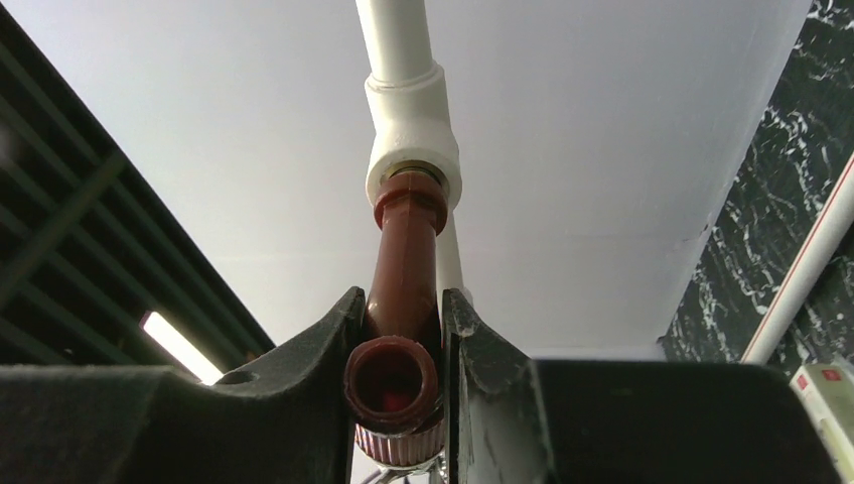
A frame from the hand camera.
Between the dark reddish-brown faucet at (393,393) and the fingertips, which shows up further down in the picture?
the dark reddish-brown faucet at (393,393)
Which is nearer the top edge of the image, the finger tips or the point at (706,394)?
the finger tips
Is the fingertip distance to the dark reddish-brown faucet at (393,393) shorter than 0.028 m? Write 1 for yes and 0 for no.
0
